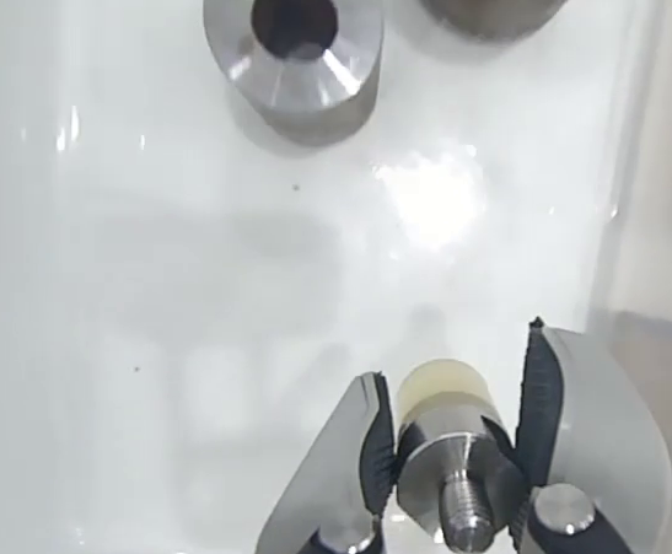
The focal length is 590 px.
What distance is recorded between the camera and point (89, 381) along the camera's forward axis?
202 mm

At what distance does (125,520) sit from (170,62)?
0.144 meters

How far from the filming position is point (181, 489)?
20.4 cm

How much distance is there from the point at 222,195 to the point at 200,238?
1.5 centimetres

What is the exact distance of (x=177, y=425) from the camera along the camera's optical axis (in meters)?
0.202

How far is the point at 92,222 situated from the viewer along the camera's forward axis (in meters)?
0.198

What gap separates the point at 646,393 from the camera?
0.158 m

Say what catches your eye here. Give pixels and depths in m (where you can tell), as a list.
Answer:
- pale cap (442, 383)
- short steel bushing (295, 46): 0.145 m
- clear plastic tray (19, 488)

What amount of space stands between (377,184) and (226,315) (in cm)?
6.2

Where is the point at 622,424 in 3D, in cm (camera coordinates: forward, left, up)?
(9.3, -4.9, -2.5)

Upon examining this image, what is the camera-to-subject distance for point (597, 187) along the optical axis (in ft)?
0.615

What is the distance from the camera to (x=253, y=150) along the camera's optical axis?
19.4 cm

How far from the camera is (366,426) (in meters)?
0.110

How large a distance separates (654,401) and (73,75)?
19.1 centimetres

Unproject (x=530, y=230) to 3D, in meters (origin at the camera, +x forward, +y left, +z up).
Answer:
(0.190, -0.062, 0.016)
